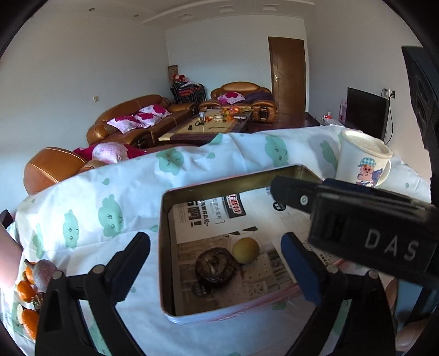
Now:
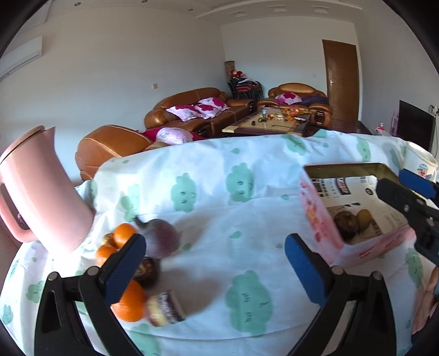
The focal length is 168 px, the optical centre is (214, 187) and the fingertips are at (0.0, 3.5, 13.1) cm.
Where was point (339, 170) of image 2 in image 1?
[224, 187]
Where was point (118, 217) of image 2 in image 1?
[31, 255]
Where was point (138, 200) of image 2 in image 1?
[42, 238]
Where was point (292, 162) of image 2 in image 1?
[164, 185]
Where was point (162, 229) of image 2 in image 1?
[42, 270]
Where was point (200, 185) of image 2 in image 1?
[80, 221]
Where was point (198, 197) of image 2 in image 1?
[80, 233]
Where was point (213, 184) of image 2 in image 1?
[89, 219]
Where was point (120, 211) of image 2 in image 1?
[32, 249]
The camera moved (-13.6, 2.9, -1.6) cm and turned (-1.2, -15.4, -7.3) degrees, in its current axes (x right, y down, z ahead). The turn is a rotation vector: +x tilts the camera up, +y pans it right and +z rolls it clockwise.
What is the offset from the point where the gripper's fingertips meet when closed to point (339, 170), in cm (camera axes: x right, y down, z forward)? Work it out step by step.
Match in image 1: (224, 187)
Lens distortion: too large to triangulate
Depth ≈ 22.2 cm
Right of the camera ≈ 20.9 cm
Down from the camera ≈ -2.8 cm
From the fingertips = (right, down, depth) - fingertips = (20.9, -2.8, 22.2) - (0.0, 3.5, 13.1) = (20.9, -6.3, 9.1) cm
Between the fingers? no
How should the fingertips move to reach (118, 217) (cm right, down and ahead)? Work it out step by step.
Match in image 1: (31, 255)
Lens distortion: too large to triangulate
Depth ≈ 24.1 cm
Right of the camera ≈ -15.9 cm
Down from the camera ≈ 5.0 cm
From the fingertips = (right, down, depth) - fingertips = (-15.9, 5.0, 24.1) - (0.0, 3.5, 13.1) = (-15.9, 1.5, 11.0) cm
Between the fingers? no
